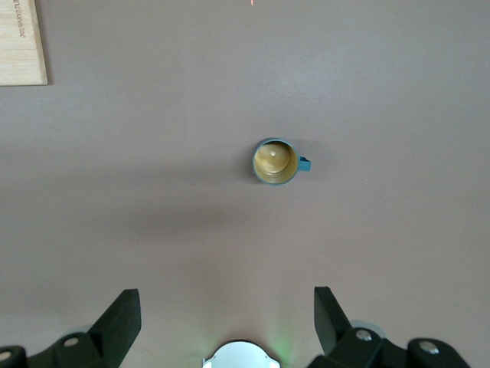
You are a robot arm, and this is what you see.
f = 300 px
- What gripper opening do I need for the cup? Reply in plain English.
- 96 mm, roughly.
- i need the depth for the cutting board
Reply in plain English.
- I'd estimate 583 mm.
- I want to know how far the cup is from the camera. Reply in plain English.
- 609 mm or so.
